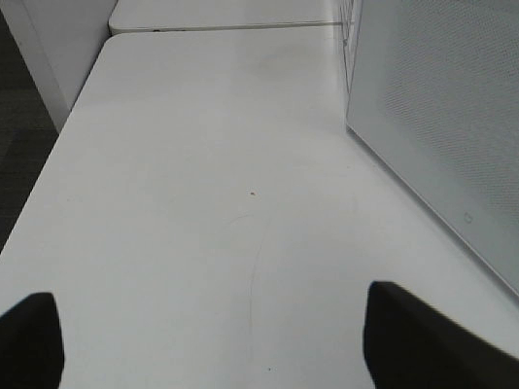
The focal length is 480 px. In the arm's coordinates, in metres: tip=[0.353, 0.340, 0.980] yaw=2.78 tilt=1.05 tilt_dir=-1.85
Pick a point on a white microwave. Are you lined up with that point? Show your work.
White microwave: at (435, 70)
Where the gripper would land, going straight down: below the picture
Gap right in the picture: about 0.157 m
Gap up in the picture: about 0.267 m
Picture right, in the arm's axes = (cos(yaw), sin(yaw)) = (cos(2.78), sin(2.78)) = (-0.935, 0.354)
Picture up, in the arm's axes = (-sin(yaw), cos(yaw)) = (-0.354, -0.935)
Move = gap right * picture right + gap up * picture up = 0.157 * (-0.935, 0.354) + 0.267 * (-0.354, -0.935) = (-0.241, -0.194) m
Target = tip + move = (0.353, 0.340) + (-0.241, -0.194) = (0.112, 0.146) m
Distance to move = sqrt((-0.241)^2 + (-0.194)^2) = 0.309 m
Lined up (within 0.02 m)? 0.309 >= 0.02, so no
